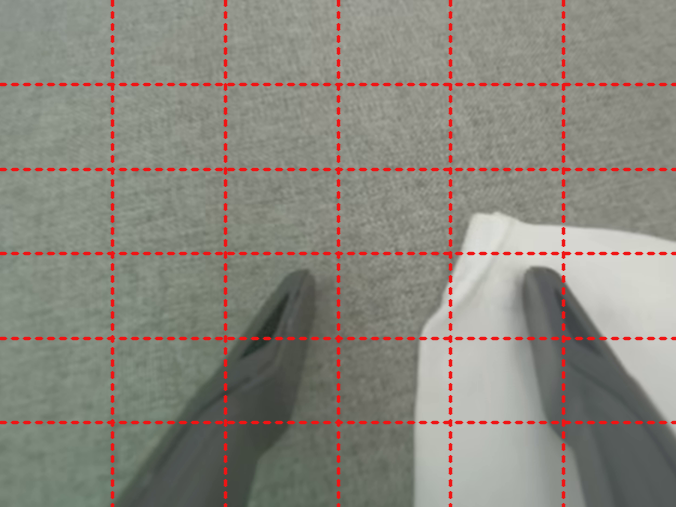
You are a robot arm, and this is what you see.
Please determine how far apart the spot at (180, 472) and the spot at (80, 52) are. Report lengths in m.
The spot at (180, 472) and the spot at (80, 52) are 0.128 m apart.
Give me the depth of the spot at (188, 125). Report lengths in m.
In this image, the depth of the spot at (188, 125) is roughly 0.140 m.
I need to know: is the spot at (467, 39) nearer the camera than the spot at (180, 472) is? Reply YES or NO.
NO
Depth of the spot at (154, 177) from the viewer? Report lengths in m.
The spot at (154, 177) appears at a camera distance of 0.135 m.
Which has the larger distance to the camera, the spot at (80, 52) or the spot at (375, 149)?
Of the spot at (80, 52) and the spot at (375, 149), the more remote from the camera is the spot at (80, 52).
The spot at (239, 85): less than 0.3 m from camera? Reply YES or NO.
YES
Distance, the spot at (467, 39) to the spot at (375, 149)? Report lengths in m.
The distance from the spot at (467, 39) to the spot at (375, 149) is 0.044 m.
